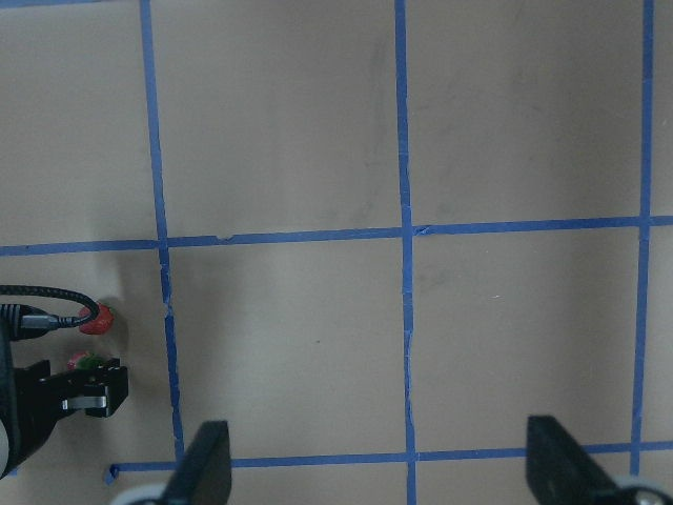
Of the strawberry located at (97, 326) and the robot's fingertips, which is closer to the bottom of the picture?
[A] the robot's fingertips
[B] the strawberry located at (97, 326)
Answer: A
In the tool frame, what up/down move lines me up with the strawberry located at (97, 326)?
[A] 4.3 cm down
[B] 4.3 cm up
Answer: A
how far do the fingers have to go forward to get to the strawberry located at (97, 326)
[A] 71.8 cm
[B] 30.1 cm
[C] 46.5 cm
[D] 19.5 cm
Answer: B
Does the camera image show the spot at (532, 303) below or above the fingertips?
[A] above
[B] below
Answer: A
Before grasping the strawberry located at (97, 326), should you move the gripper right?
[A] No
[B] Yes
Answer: A
